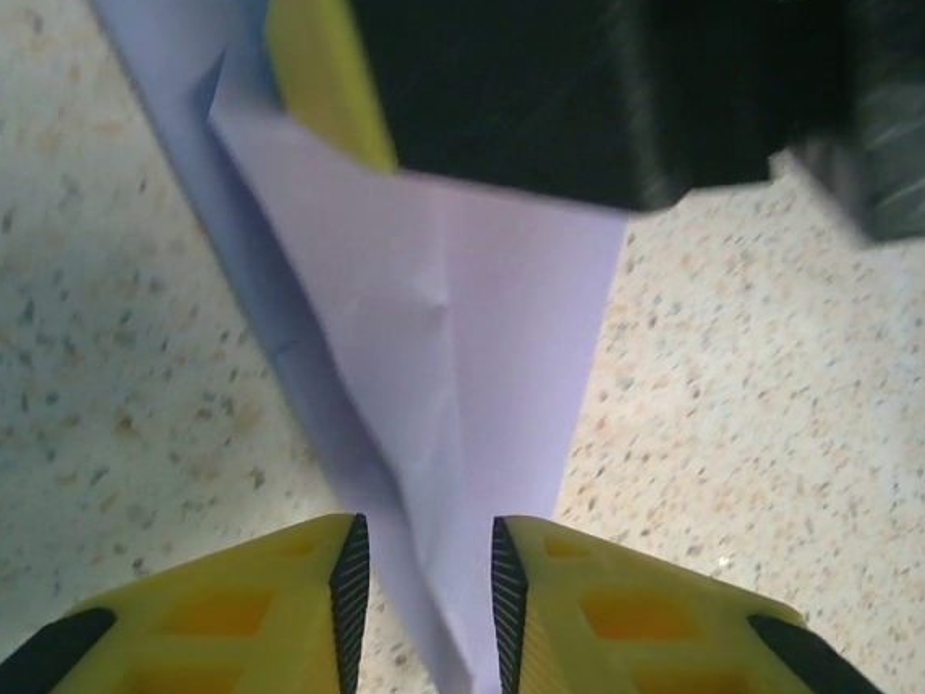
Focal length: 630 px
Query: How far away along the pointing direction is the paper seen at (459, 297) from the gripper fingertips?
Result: 5.8 cm
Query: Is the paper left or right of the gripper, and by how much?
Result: right by 0.6 cm
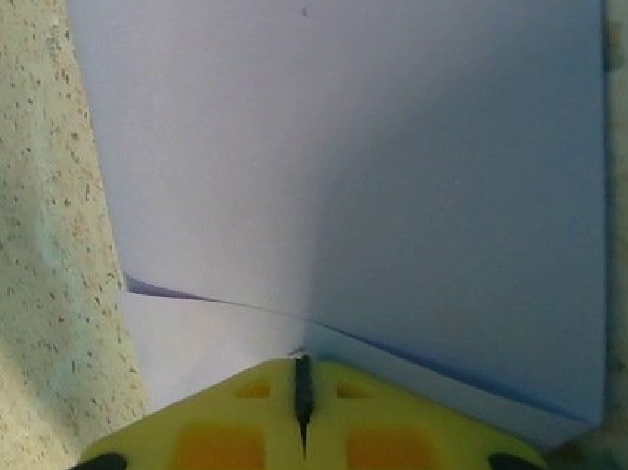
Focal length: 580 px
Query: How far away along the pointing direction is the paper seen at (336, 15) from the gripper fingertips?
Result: 1.2 cm
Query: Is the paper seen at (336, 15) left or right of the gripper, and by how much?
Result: right by 0.4 cm
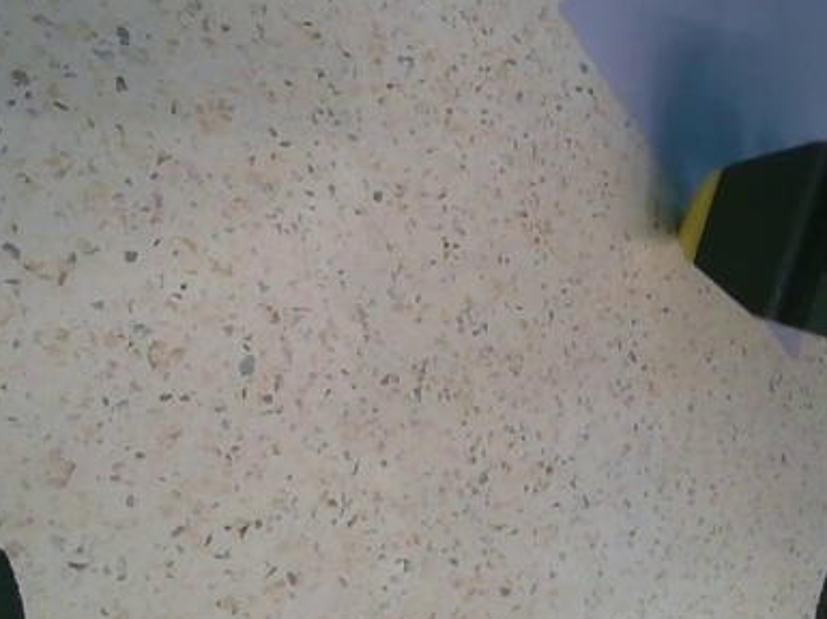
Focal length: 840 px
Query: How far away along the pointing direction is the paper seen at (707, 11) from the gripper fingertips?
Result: 31.0 cm
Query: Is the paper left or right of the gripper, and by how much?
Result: right by 12.5 cm
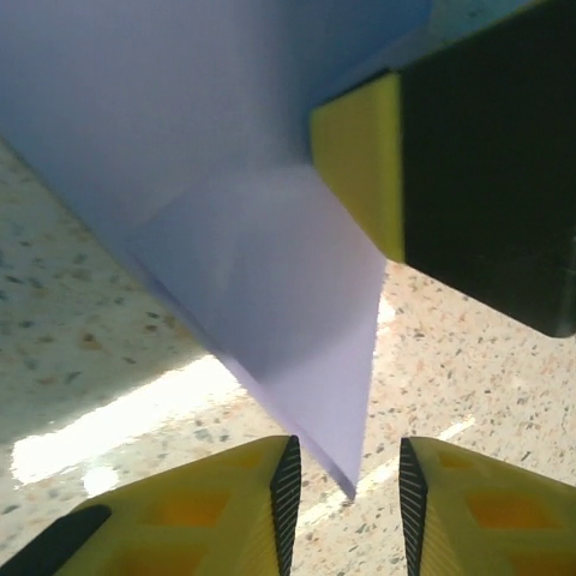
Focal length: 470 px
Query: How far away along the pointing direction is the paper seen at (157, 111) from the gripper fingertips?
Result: 3.6 cm
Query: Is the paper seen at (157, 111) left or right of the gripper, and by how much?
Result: left by 4.1 cm
